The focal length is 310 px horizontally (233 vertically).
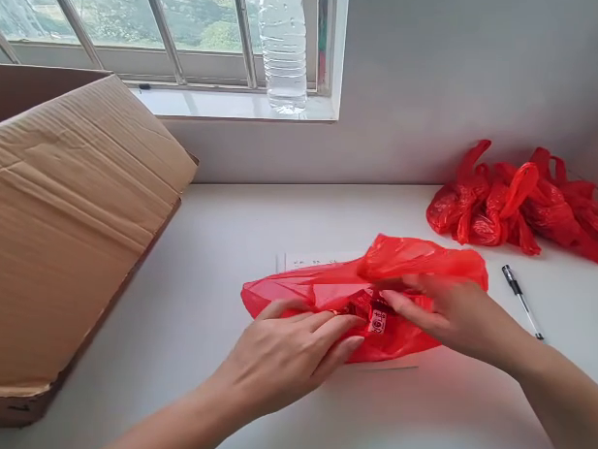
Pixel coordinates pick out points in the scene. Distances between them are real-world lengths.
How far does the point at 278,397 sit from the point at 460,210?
44.9cm

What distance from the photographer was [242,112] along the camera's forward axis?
0.67m

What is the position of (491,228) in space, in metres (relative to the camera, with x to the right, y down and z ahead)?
(0.311, 0.006, 0.456)

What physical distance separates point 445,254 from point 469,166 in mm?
417

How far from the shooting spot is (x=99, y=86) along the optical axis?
0.37 m

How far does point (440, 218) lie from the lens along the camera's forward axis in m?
0.49

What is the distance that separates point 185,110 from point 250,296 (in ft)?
1.82

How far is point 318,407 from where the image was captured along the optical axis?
284 mm

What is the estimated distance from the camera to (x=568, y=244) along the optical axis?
1.438ft

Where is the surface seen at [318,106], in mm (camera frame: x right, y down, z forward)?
(38, -277, 569)

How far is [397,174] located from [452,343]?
471 mm

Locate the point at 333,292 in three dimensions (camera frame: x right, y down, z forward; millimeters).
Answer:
(45, 115, 379)

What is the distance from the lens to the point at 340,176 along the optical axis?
1.973 feet

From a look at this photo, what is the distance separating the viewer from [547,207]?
0.46 metres

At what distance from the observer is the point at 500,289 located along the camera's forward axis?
388 mm

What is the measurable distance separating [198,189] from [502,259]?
539 mm

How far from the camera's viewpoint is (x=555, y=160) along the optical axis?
521 mm

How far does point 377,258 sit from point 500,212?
1.187 ft
